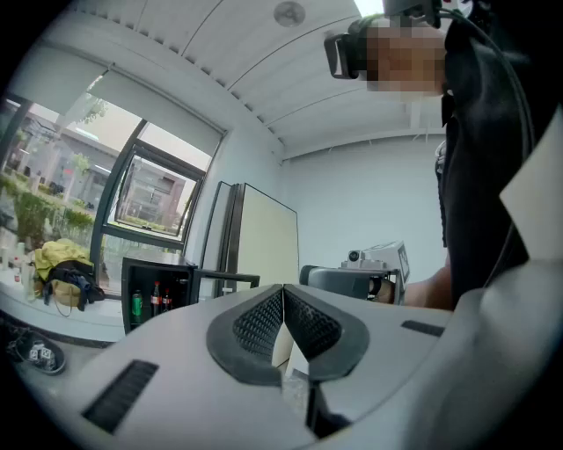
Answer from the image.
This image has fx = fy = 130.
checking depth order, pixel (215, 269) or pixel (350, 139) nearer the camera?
pixel (215, 269)
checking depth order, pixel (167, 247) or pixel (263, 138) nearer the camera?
pixel (167, 247)
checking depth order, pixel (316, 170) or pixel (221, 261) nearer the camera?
pixel (221, 261)
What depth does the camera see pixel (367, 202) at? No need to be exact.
131 cm from the camera.
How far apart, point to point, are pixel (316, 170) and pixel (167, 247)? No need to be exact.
Around 208 cm.
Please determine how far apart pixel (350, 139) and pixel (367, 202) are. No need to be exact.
Close to 89 cm.
